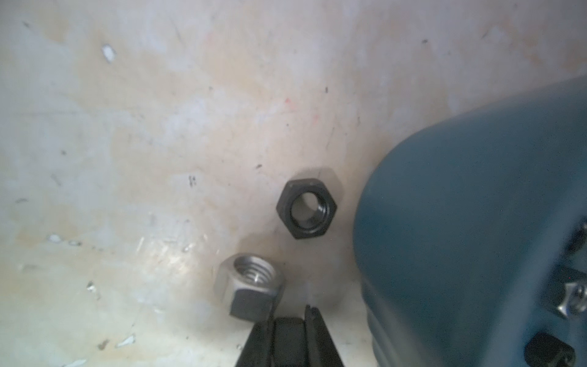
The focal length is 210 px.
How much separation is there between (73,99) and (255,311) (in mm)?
93

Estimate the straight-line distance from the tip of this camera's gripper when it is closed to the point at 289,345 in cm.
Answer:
2.6

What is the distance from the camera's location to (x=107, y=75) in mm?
70

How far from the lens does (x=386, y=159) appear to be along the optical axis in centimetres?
8.7

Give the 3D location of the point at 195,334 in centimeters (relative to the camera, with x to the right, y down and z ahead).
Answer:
(-4.3, 5.9, 9.4)

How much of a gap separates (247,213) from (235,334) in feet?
0.180

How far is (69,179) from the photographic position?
0.242 ft

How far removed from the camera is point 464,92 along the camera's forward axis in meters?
0.094

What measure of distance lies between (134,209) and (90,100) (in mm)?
37

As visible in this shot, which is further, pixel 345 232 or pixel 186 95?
pixel 345 232

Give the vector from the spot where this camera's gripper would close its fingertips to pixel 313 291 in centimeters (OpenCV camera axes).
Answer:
(1.1, -0.7, 0.4)

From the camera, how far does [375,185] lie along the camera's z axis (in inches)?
3.33

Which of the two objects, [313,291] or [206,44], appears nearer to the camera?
[206,44]

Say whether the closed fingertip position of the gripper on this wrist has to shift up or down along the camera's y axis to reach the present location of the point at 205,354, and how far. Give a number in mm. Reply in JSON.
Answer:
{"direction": "down", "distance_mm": 18}

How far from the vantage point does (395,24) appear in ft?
0.271

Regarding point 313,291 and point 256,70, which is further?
point 313,291

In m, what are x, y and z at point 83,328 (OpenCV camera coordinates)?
(-0.086, 0.051, 0.085)

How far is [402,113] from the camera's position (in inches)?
3.55

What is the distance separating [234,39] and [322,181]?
0.190 feet

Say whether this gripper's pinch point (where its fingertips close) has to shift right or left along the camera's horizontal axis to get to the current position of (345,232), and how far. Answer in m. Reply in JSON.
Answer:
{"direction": "right", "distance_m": 0.026}

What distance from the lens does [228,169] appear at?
0.082 meters

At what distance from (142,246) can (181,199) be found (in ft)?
0.078

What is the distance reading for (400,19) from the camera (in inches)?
3.25

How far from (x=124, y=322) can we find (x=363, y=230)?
108mm

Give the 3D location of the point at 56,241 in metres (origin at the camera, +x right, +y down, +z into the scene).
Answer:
(-0.087, 0.016, 0.077)
